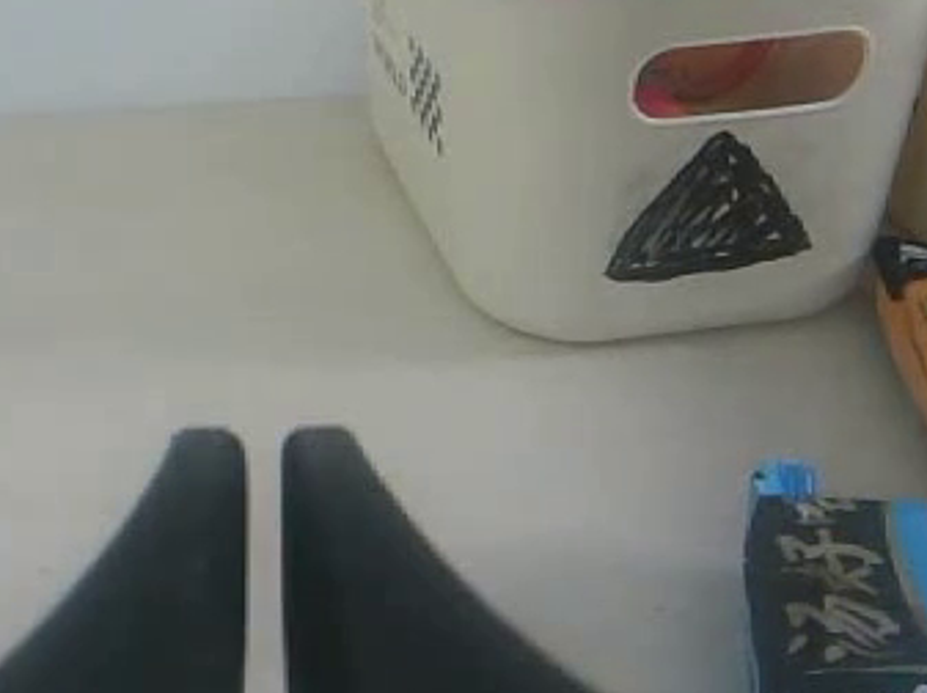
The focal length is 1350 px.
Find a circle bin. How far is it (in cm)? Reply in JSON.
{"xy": [590, 218], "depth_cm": 44.7}
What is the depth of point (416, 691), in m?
0.073
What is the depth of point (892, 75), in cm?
44.2
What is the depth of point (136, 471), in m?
0.427
